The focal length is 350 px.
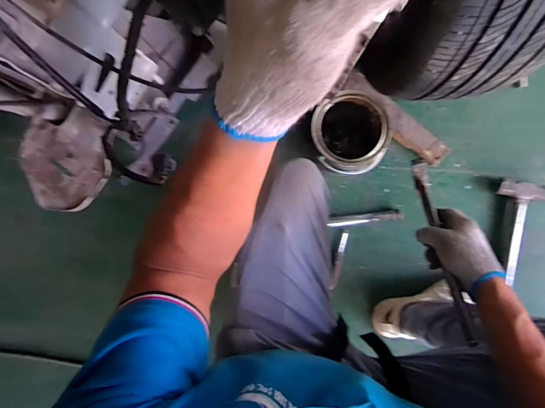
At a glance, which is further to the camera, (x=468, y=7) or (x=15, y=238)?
(x=15, y=238)

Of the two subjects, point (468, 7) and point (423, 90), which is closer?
point (468, 7)

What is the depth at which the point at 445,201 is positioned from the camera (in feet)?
2.896

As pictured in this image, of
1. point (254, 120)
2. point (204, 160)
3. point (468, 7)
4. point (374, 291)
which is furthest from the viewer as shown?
point (374, 291)

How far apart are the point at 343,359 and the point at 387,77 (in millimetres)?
484

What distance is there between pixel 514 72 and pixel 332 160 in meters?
0.342

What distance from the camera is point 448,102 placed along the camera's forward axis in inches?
34.13

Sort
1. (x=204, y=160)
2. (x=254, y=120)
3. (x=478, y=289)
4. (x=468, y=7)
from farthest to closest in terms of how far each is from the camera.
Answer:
(x=478, y=289) > (x=468, y=7) > (x=204, y=160) > (x=254, y=120)

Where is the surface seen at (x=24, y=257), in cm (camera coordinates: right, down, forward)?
(-65.2, 14.2, 91.5)

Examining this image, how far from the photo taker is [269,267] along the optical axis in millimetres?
557

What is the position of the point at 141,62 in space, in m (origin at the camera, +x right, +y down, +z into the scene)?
(-0.219, -0.236, 0.582)

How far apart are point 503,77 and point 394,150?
0.354m

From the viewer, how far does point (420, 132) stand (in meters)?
0.838

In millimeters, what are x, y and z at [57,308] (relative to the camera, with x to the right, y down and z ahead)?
(-604, 294, 978)

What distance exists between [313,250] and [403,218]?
353 millimetres

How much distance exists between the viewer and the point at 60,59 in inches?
16.28

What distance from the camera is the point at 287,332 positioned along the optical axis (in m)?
0.531

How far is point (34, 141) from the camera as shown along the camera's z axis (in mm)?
660

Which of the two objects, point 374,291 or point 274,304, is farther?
point 374,291

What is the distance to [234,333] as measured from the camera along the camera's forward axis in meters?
0.518

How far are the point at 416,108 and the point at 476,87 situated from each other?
339mm

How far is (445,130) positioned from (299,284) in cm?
59.3

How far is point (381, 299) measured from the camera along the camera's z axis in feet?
2.815
